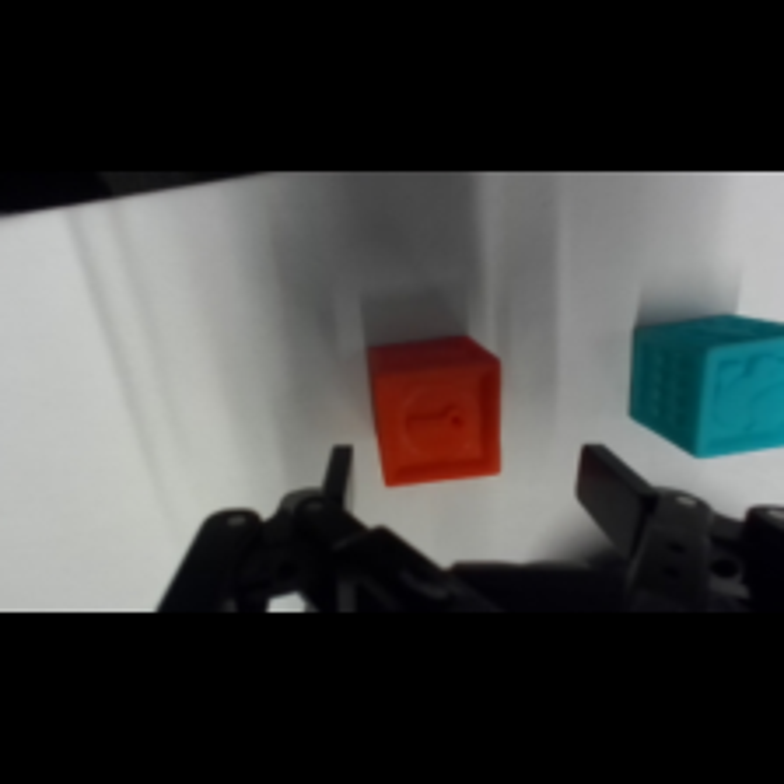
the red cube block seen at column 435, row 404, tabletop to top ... 4.9 centimeters
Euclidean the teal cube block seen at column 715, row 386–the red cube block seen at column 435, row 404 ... 13.0 centimeters
